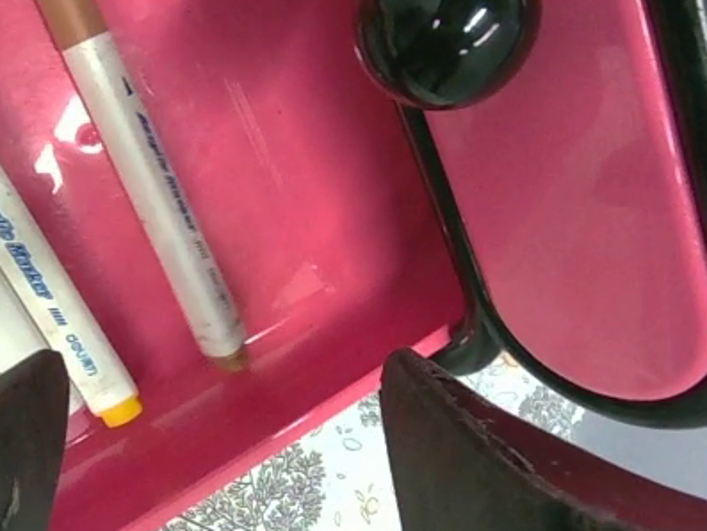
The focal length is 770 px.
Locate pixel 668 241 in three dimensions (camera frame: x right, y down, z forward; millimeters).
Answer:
(53, -4, 143)

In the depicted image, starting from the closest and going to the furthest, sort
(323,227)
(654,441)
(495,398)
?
(323,227) < (495,398) < (654,441)

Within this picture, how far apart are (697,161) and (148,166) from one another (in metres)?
0.115

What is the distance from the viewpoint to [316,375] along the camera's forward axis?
207 millimetres

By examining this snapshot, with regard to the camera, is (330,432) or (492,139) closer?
(492,139)

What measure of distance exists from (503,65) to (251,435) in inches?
4.36

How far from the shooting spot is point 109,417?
189 millimetres

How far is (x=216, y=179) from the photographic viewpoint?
0.201 m

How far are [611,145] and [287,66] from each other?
9.5 centimetres

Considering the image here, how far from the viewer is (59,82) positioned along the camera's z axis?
177 mm

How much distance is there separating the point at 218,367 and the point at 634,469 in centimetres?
34.7

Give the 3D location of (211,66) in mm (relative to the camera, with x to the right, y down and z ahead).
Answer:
(-37, -51, 195)

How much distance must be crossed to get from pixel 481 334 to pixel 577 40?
0.085m

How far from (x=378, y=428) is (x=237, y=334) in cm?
15.1

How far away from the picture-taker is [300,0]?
20.2cm

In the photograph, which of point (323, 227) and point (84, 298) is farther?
point (323, 227)

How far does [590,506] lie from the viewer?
76 mm

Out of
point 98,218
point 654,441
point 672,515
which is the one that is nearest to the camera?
point 672,515

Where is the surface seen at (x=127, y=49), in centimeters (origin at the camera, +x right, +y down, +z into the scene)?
(-5.6, -5.3, 18.4)

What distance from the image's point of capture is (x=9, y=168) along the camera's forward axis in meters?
0.173

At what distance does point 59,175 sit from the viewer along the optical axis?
0.180 m

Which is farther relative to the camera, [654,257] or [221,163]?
[221,163]

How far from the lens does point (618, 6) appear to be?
4.92 inches
